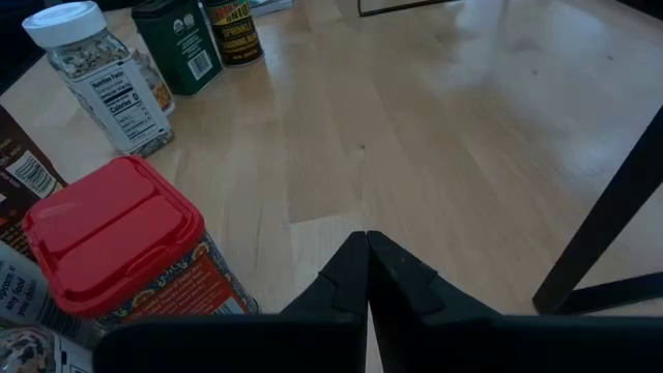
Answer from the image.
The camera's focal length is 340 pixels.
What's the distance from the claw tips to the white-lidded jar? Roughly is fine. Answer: approx. 229 millimetres
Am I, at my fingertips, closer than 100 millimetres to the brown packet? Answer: no
